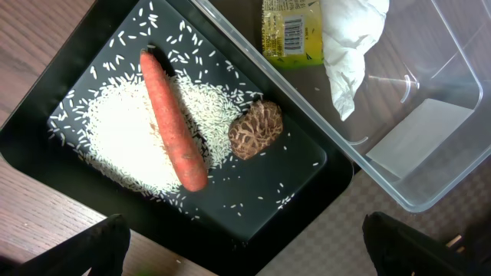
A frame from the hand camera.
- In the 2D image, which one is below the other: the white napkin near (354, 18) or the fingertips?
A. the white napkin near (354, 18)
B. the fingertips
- B
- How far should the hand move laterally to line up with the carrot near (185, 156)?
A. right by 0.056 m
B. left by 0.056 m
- B
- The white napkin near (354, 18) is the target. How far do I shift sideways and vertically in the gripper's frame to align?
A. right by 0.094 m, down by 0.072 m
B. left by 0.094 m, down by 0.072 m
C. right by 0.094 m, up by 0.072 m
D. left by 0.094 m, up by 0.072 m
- C
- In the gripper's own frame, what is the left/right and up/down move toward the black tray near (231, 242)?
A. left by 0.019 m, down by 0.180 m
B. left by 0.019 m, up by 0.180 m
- A
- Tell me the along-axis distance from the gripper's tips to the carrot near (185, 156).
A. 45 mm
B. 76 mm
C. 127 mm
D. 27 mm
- C
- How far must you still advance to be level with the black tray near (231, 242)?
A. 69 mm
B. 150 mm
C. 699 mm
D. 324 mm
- B
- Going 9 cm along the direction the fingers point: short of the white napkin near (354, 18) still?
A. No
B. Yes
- B
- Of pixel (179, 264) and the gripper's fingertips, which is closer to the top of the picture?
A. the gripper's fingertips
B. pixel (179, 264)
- A
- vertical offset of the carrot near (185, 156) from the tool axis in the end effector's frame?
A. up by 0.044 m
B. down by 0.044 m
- B
